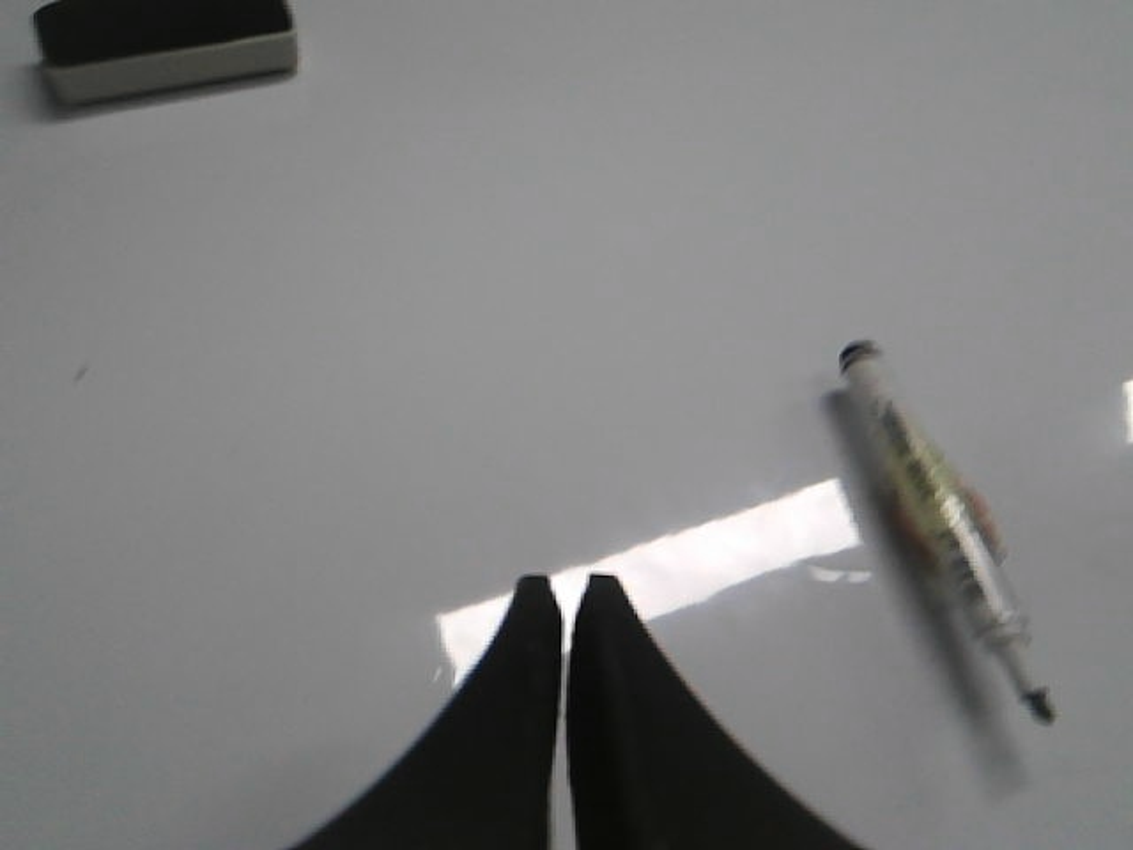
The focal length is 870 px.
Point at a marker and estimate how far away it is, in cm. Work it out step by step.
Location: (942, 514)
Opposite edges: (923, 551), (985, 509)
Span in pixels = sqrt((985 - 923)**2 + (551 - 509)**2) = 75 px
Actual span ~ 2.3 cm
Depth = focal length * actual span / span in pixels = 870 * 2.3 / 75 = 26.7 cm
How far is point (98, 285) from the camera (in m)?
0.296
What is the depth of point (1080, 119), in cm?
42.6
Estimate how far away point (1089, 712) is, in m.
0.243
